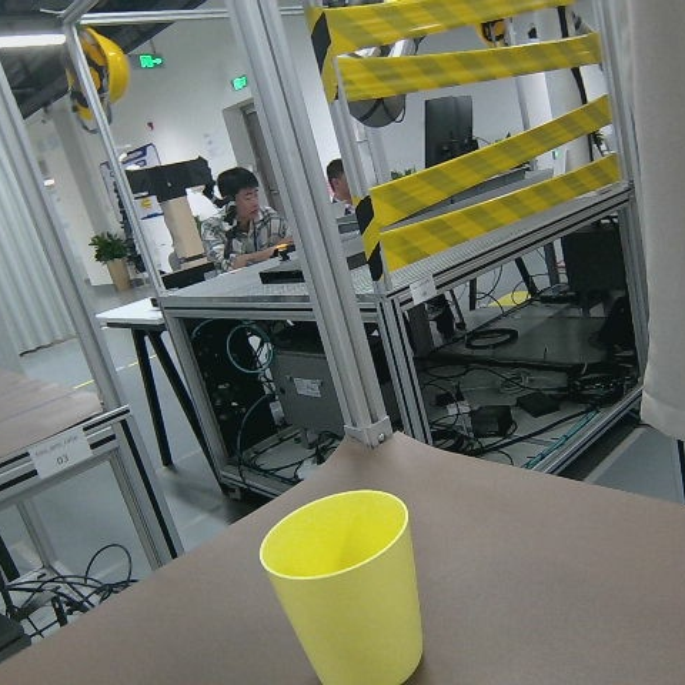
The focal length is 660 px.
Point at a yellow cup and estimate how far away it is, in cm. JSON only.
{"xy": [338, 557], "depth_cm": 38.3}
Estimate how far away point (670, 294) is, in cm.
96.4
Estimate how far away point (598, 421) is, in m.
2.11
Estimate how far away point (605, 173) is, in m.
2.16
